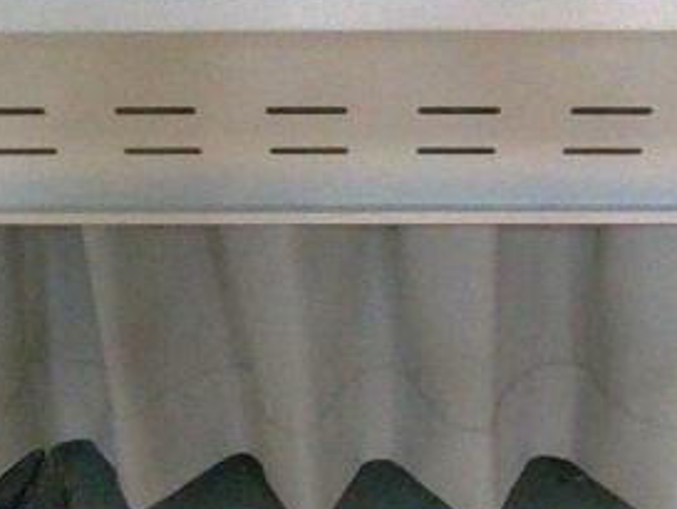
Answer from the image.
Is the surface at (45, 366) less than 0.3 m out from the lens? No.
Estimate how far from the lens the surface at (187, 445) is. 0.814 m.
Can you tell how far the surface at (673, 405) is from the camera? 0.739 m.
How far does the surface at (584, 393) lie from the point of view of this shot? 0.796 m.
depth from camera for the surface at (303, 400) 0.753 m.
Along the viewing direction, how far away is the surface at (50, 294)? 0.794 m.
